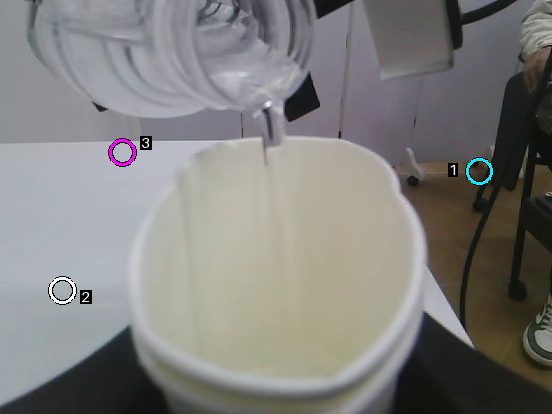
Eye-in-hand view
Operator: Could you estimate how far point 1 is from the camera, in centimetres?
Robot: I'd estimate 213.1 centimetres.
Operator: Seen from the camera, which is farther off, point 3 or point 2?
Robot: Farther: point 3
